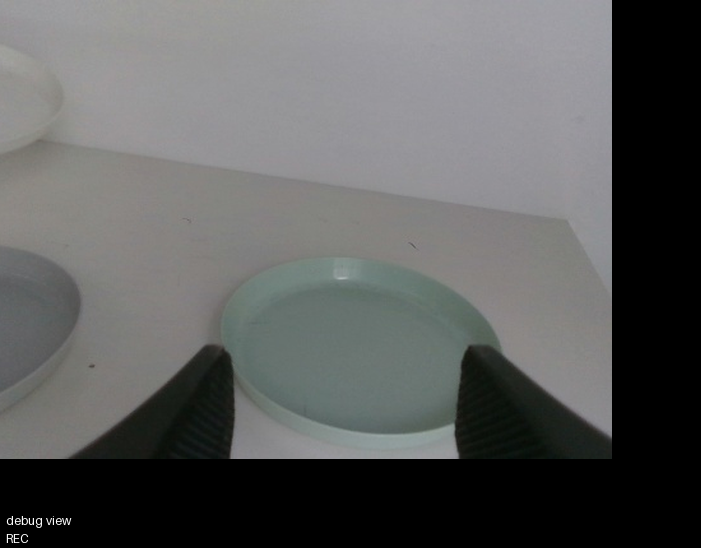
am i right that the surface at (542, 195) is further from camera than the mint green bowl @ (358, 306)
yep

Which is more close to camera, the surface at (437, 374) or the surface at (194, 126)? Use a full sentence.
Of the surface at (437, 374) and the surface at (194, 126), nearest the camera position is the surface at (437, 374).

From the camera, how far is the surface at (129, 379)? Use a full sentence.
The surface at (129, 379) appears at a camera distance of 358 mm.

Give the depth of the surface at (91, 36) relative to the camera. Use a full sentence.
The surface at (91, 36) is at a depth of 619 mm.

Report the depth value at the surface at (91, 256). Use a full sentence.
The surface at (91, 256) has a depth from the camera of 468 mm.

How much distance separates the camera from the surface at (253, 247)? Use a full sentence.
The camera is separated from the surface at (253, 247) by 510 mm.

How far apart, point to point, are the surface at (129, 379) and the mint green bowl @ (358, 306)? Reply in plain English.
Straight-line distance, the surface at (129, 379) to the mint green bowl @ (358, 306): 177 mm.

